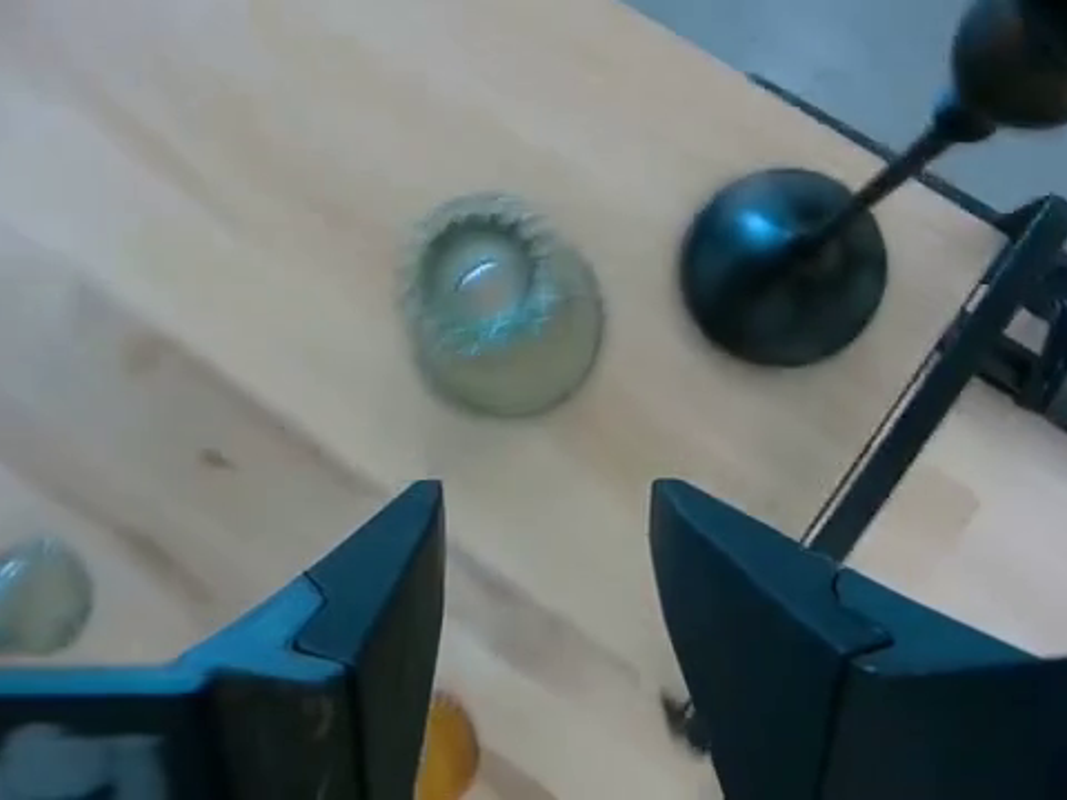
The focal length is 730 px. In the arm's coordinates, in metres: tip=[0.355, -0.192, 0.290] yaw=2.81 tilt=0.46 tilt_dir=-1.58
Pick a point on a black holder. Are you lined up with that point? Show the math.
Black holder: pixel (781, 265)
Where the gripper would land: (590, 483)
Gap right in the picture: about 0.061 m
Gap up in the picture: about 0.071 m
Picture right, in the arm's axes = (cos(yaw), sin(yaw)) = (cos(2.81), sin(2.81)) = (-0.946, 0.326)
Picture up, in the arm's axes = (-sin(yaw), cos(yaw)) = (-0.326, -0.946)
Move = gap right * picture right + gap up * picture up = 0.061 * (-0.946, 0.326) + 0.071 * (-0.326, -0.946) = (-0.081, -0.047) m
New position = tip + move = (0.355, -0.192) + (-0.081, -0.047) = (0.274, -0.239) m
Distance to move = sqrt((-0.081)^2 + (-0.047)^2) = 0.094 m
Lined up (within 0.02 m)? 0.094 >= 0.02, so no
